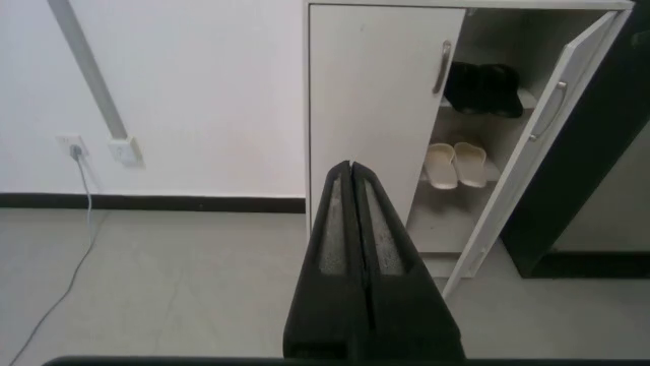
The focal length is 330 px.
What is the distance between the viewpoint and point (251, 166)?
1045 mm

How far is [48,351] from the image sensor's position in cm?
84.0

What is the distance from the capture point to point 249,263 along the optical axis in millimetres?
1020

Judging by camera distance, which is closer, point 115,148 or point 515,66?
point 515,66

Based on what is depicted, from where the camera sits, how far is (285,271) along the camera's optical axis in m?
1.01

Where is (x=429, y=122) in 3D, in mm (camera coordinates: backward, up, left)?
(-631, 121, -200)

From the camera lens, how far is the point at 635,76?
64.9 centimetres

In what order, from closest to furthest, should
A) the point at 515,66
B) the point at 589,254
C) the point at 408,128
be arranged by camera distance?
the point at 408,128 < the point at 515,66 < the point at 589,254

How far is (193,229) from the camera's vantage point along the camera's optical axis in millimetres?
1108

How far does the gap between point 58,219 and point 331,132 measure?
1065 millimetres

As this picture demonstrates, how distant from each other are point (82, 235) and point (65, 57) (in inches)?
22.31

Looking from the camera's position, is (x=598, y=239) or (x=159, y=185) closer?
(x=598, y=239)

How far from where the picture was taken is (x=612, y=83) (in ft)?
2.28

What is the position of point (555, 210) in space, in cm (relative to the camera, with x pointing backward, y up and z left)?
(-84.9, -6.2, -59.4)

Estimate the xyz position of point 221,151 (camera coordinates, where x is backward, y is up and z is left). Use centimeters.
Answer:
(-100.8, 10.5, 30.5)

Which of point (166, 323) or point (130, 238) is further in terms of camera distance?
point (130, 238)

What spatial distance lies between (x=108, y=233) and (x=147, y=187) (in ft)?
0.65

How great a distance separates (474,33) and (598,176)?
0.42m

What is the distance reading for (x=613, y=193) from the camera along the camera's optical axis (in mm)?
771

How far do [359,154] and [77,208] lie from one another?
1.06 meters

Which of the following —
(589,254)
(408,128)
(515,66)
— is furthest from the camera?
(589,254)

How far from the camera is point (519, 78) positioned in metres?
0.77

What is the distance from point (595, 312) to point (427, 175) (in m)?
0.67
